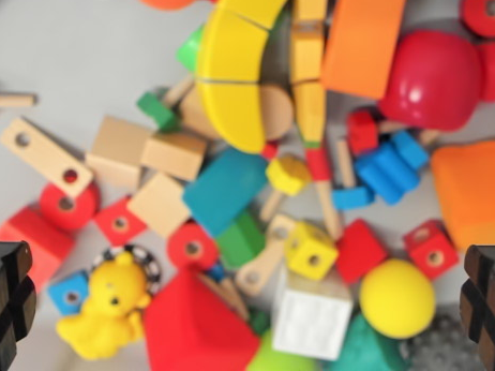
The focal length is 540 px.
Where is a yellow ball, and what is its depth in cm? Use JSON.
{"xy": [396, 297], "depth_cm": 44.7}
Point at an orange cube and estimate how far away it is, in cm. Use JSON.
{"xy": [490, 191], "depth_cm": 44.5}
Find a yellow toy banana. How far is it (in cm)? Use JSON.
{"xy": [241, 55], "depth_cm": 38.5}
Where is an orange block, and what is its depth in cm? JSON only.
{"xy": [364, 30], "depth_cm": 39.0}
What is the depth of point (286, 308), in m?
0.45
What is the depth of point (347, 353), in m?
0.47
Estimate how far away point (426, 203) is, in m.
0.48
